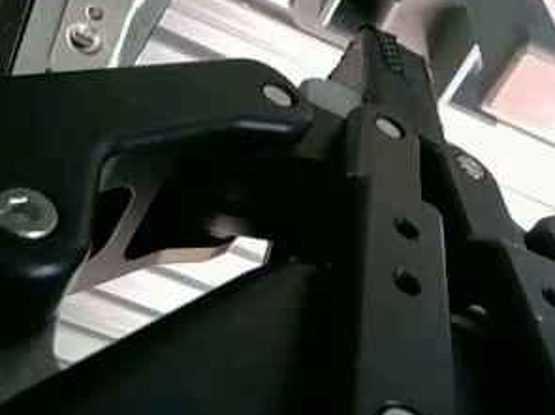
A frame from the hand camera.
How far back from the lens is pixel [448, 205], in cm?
I'd say 11.8 centimetres.
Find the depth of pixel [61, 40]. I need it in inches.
The depth is 8.2 inches.
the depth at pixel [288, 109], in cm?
Roughly 11.5 centimetres from the viewpoint.
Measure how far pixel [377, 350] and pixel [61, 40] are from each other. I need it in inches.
Around 6.3 inches, point to point.
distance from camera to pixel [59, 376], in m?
0.071 metres from the camera.
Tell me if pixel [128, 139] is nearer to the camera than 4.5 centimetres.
no
